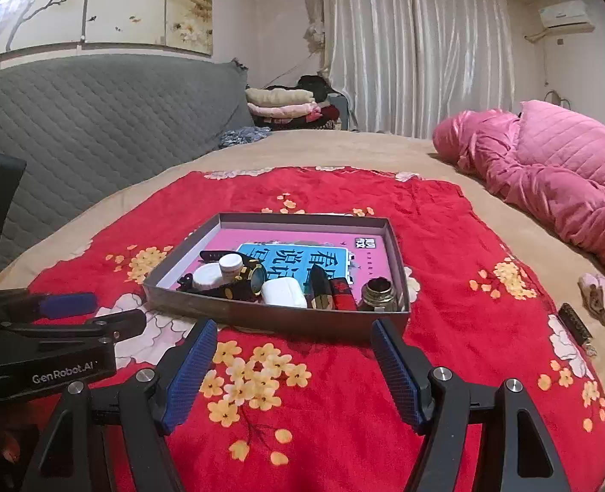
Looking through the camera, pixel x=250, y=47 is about 215.1 cm away.
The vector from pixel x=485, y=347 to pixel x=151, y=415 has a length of 29.2 cm.
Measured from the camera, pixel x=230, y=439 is 15.8 cm away.
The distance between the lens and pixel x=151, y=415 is 5.4 cm.
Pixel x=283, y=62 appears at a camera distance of 238.3 cm.
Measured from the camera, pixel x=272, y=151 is 111.0 cm away.
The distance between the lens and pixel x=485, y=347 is 21.5 cm.
